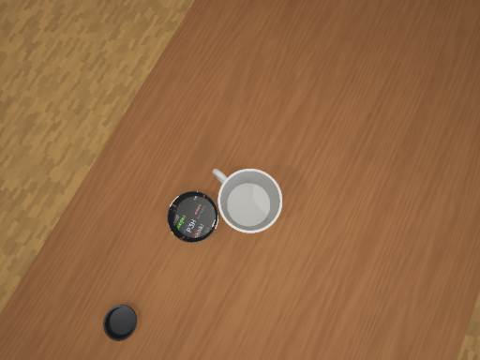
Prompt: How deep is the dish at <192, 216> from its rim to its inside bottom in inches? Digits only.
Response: 0.8

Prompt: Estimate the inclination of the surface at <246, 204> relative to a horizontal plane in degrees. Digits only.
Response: 0

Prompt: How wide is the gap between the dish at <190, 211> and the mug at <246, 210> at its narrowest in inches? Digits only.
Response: 0.5

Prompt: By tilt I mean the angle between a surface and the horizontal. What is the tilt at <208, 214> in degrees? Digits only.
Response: 0

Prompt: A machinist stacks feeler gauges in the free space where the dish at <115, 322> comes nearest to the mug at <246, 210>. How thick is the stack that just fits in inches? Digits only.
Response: 9.2

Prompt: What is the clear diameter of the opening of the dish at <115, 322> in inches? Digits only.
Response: 2.0

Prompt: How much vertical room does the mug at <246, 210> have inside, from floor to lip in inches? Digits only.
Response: 3.7

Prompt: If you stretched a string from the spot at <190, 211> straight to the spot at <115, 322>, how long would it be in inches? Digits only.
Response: 9.3

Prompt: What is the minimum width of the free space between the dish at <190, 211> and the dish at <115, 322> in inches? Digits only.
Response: 5.8

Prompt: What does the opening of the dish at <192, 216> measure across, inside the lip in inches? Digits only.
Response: 3.6

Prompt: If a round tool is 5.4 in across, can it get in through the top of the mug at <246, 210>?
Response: no

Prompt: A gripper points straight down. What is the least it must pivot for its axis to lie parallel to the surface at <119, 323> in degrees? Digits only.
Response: 90

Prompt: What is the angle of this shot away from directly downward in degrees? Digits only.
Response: 10

